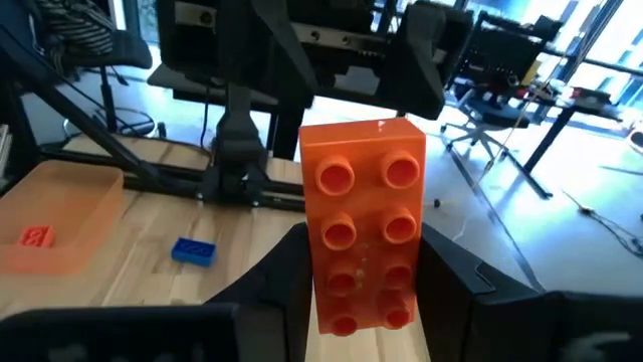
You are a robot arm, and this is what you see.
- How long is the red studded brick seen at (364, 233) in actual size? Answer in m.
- Around 0.065 metres long.
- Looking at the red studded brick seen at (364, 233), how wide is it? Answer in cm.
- 3.1 centimetres
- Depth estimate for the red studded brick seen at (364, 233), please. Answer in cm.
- I'd say 9.0 centimetres.
